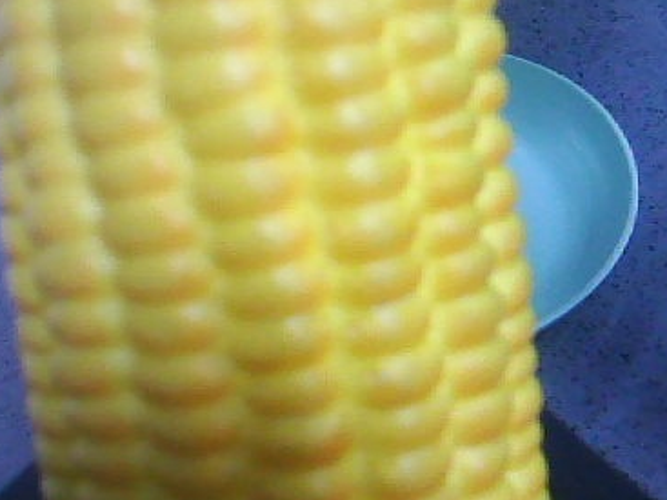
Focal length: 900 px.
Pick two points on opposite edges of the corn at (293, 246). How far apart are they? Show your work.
Actual span ≈ 4.7 cm
Endpoints: (7, 277), (519, 223)
Span in pixels = √((519 − 7)² + (277 − 223)²) = 515 px
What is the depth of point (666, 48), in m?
0.484
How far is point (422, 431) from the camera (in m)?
0.077
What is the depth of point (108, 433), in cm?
7.7
